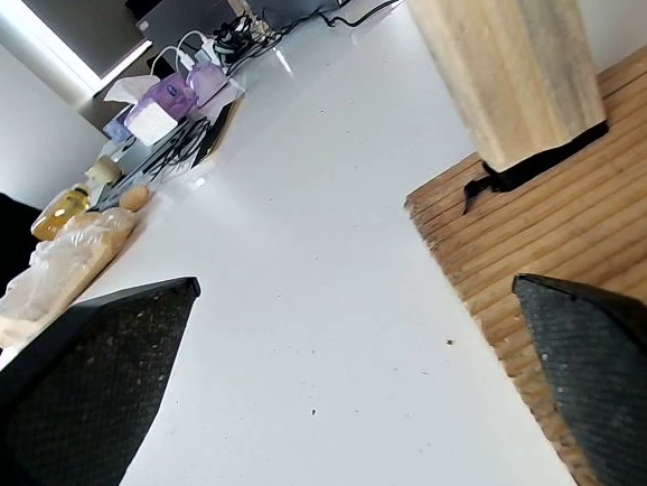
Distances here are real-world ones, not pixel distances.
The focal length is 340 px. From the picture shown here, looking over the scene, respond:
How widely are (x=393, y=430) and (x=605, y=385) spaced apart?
69mm

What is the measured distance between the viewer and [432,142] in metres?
0.205

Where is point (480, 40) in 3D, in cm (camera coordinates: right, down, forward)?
(5.4, -7.0, 11.9)

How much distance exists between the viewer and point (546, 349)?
0.249ft

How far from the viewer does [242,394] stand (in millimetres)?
161

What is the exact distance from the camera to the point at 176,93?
0.754 meters

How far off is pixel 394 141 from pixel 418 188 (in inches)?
2.75

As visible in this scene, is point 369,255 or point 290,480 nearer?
point 290,480

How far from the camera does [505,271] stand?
0.120 meters

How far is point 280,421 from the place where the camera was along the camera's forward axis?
13.9 centimetres

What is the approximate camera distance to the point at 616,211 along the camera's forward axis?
0.111 m

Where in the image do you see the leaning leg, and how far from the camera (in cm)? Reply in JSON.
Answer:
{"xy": [504, 56], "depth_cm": 12.0}

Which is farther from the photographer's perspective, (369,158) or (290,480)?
(369,158)

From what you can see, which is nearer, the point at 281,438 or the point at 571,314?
the point at 571,314

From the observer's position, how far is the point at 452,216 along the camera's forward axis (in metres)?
0.149

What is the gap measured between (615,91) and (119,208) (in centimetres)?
49.6

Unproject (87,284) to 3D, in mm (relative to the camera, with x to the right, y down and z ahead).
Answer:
(-270, 49, 406)

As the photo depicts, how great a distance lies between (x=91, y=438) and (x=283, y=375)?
0.100 m
